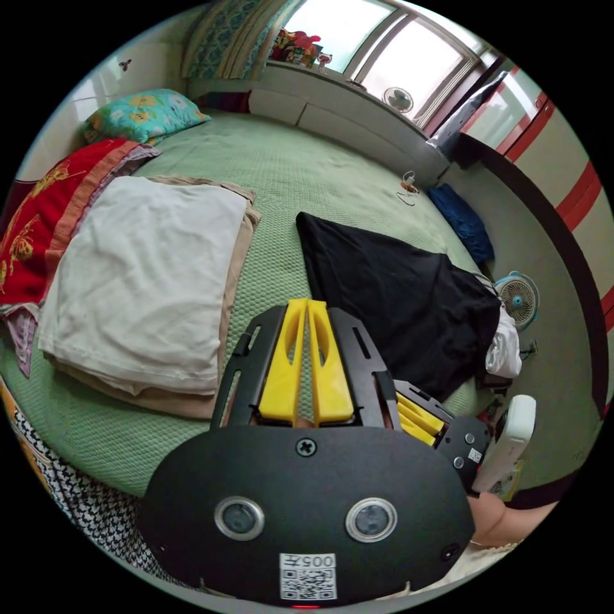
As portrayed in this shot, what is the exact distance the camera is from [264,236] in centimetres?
29.7

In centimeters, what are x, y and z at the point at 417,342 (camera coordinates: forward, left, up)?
(34.0, -23.0, -6.3)

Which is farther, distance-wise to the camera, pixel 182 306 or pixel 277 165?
pixel 277 165

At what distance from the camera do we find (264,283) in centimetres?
26.2

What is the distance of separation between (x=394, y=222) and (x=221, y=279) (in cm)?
60.3

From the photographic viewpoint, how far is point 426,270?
18.38 inches

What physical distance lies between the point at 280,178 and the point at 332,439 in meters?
0.544

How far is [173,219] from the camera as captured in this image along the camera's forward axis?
19.8 centimetres

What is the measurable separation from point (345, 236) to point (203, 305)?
323mm

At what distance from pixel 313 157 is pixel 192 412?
905 millimetres

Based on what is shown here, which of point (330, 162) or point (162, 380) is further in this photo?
point (330, 162)

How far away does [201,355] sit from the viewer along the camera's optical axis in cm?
17.2

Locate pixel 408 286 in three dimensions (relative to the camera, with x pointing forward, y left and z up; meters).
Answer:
(0.397, -0.240, 0.062)

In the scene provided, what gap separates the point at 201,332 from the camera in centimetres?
17.8

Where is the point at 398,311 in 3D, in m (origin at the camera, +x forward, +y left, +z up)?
(0.349, -0.184, 0.002)

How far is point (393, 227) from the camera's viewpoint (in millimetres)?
525

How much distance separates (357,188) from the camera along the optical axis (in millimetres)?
577

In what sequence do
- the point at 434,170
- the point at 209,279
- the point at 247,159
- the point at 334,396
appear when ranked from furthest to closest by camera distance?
1. the point at 434,170
2. the point at 247,159
3. the point at 209,279
4. the point at 334,396

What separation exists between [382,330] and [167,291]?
13.27 inches

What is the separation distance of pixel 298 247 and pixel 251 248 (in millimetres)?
88

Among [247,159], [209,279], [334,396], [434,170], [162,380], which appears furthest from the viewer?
[434,170]

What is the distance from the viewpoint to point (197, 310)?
0.593 ft

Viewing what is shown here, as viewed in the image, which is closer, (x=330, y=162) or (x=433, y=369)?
(x=433, y=369)
